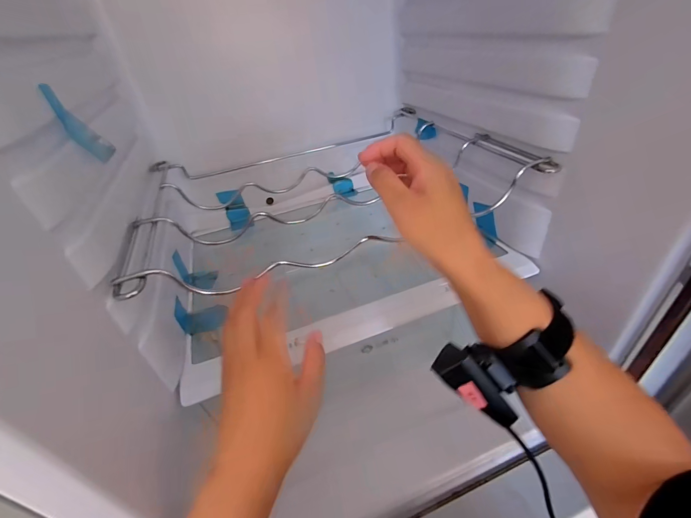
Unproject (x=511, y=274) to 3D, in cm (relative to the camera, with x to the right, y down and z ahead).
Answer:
(12.1, 1.2, 24.2)

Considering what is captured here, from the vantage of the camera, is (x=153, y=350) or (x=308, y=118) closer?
(x=153, y=350)

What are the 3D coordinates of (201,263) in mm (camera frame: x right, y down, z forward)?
(-256, 8, 590)

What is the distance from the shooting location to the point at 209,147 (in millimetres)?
558

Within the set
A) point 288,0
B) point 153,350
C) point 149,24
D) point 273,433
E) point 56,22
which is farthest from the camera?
point 288,0

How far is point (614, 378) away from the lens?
0.229 meters

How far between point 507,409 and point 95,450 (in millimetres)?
297

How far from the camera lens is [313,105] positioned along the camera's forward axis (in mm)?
621

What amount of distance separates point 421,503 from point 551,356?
0.297m

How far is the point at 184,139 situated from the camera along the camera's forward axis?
524 mm

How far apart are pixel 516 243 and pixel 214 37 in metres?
0.561

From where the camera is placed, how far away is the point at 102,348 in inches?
9.45

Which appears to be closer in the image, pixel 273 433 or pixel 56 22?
pixel 273 433

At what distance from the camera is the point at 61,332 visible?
20.8 cm

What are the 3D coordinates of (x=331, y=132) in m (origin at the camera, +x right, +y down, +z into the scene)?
(-0.027, -0.243, 0.635)

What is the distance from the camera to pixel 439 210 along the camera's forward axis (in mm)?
229

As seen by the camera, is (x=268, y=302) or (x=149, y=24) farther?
(x=149, y=24)

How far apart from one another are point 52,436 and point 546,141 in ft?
1.572

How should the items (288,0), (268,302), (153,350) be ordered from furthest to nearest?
(288,0) > (153,350) > (268,302)

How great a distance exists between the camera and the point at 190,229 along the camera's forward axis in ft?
1.794

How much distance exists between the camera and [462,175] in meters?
0.479

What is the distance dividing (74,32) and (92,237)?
0.297 m

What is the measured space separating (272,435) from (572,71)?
40.8 centimetres
